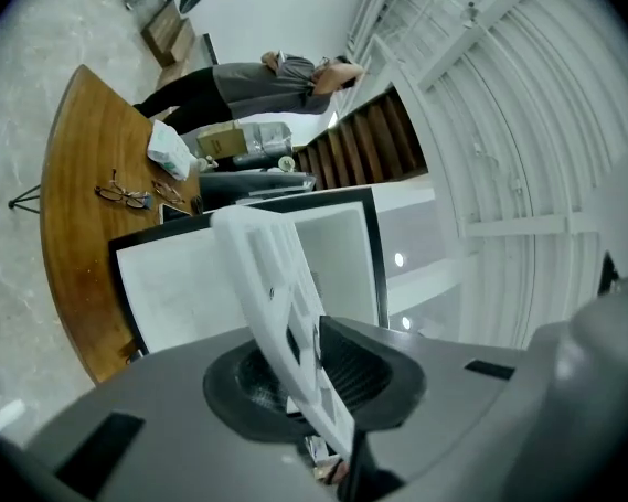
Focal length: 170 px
The distance from the camera to point <385, 123> comes out to 1.84 m.
Comparing point <378, 153> with point <342, 92>, the nearer to the camera is point <378, 153>.
From the viewpoint of this photo, point <461, 231> is 1.33 m away.
Measured point to point, point <342, 92> and point <378, 153> are 1.84 m apart.
distance from point <385, 123> to point <461, 231> is roughly 1.72 m
The camera sees point <197, 203> at a depth of 0.51 m.
